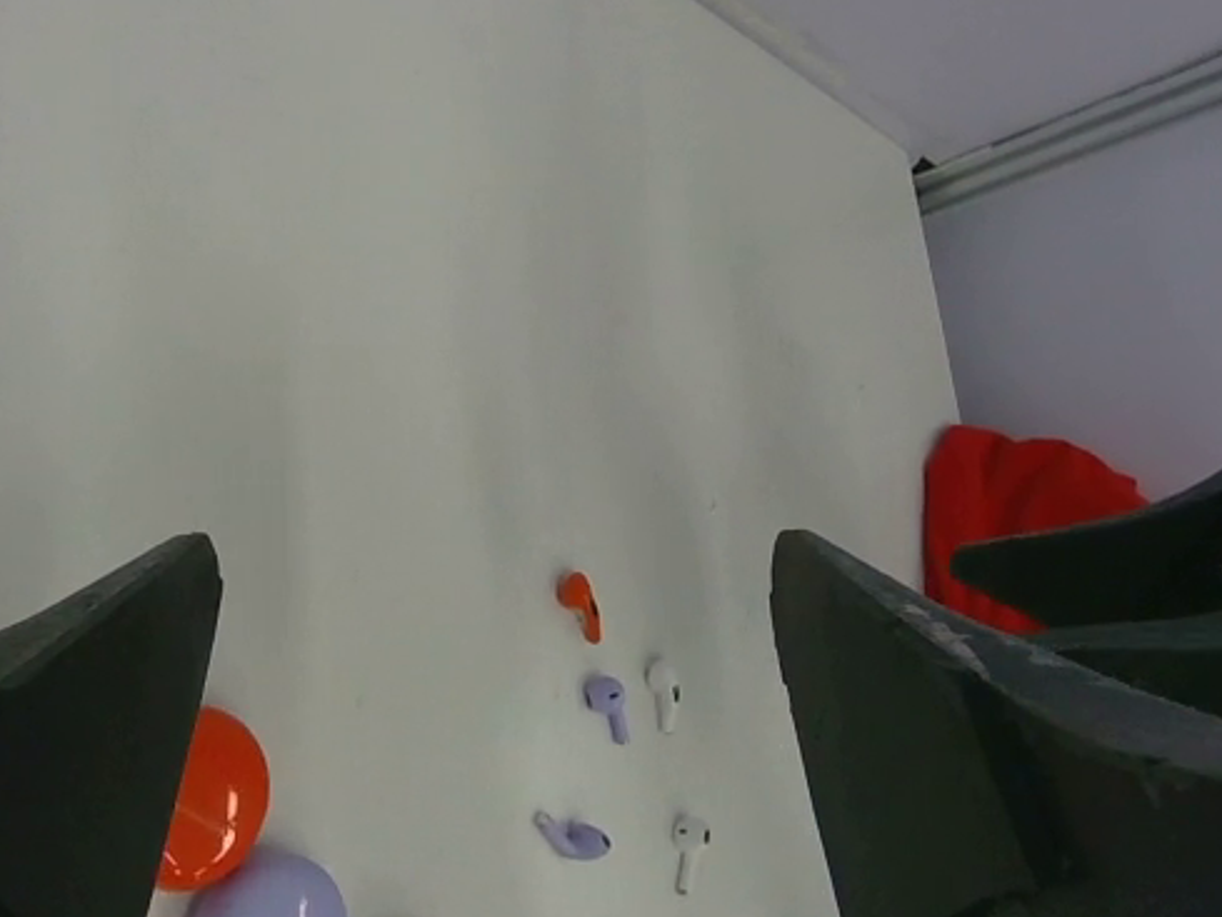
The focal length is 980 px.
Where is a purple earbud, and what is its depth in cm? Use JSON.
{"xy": [576, 838], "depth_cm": 38.2}
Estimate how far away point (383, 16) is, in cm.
41.7
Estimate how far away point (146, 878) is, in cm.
11.7
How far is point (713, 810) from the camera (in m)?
0.457
